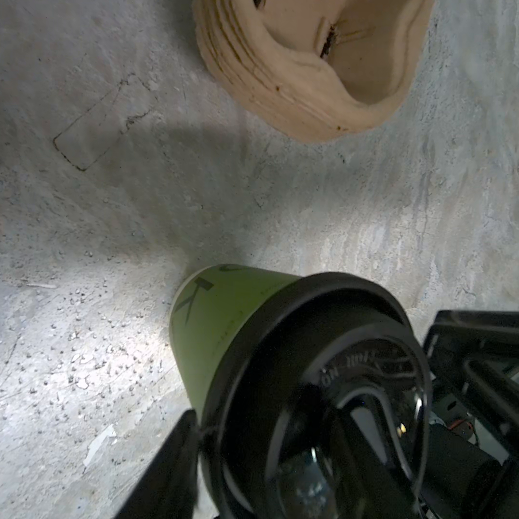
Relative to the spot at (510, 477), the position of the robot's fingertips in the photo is higher.
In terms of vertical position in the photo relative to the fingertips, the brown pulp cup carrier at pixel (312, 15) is further up.
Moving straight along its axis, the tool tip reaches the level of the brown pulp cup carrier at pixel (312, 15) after 6.0 inches.
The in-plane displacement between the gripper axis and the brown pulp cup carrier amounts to 1.2 inches to the right and 4.3 inches up.
